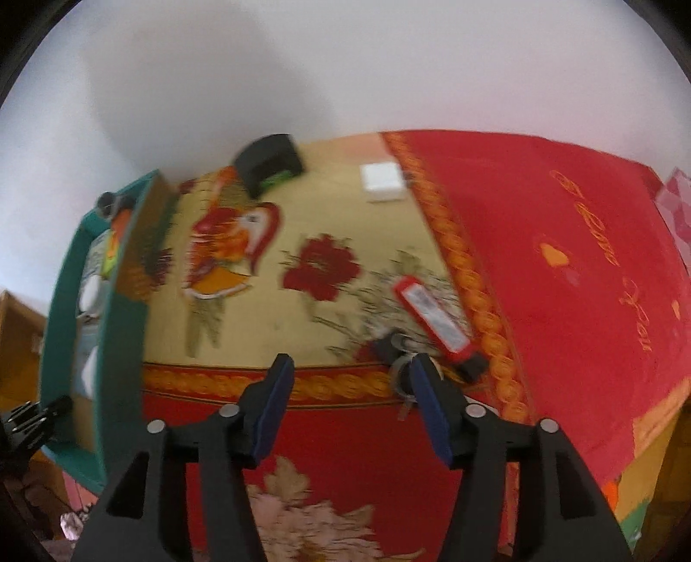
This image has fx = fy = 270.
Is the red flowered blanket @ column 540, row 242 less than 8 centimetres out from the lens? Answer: no
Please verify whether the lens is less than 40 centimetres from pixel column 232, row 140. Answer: yes
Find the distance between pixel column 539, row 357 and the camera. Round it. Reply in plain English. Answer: The depth is 15 centimetres.
